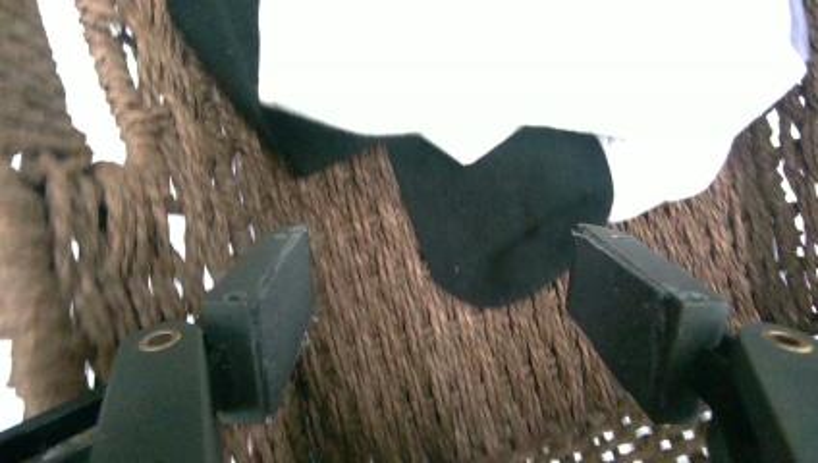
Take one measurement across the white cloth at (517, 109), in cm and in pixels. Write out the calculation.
Real size ~ 18.9 cm
Endpoints: (288, 109), (764, 109)
Size in pixels = 764 - 288 = 476 px
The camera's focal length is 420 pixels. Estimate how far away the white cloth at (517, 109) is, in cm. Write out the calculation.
Distance from the camera = focal length * real size / size in pixels = 420 * 18.9 / 476 = 16.7 cm
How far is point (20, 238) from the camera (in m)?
0.076
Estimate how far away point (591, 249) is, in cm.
9.1
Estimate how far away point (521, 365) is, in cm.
19.1
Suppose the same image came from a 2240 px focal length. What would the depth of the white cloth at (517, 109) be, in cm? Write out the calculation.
Distance from the camera = focal length * real size / size in pixels = 2240 * 18.9 / 476 = 88.9 cm
